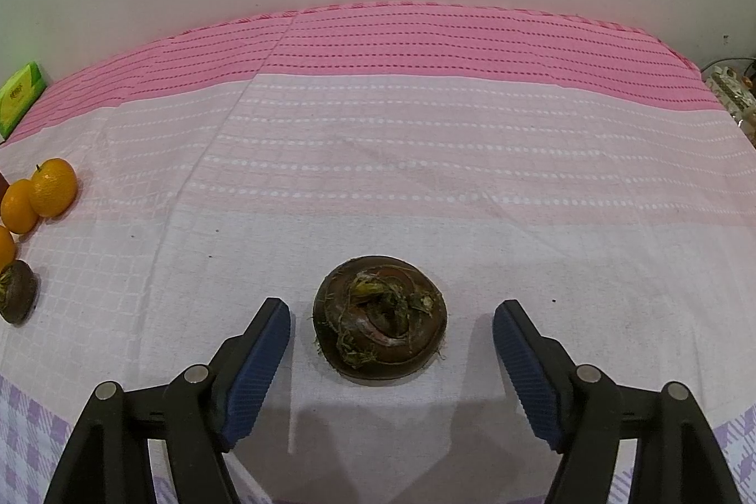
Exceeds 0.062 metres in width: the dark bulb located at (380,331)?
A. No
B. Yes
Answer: A
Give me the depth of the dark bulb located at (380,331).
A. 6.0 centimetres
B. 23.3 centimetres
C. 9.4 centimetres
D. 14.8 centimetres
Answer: C
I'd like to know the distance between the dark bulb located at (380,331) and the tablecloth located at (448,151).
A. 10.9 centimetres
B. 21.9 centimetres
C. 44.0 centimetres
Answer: A
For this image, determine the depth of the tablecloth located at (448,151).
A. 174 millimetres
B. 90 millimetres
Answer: A
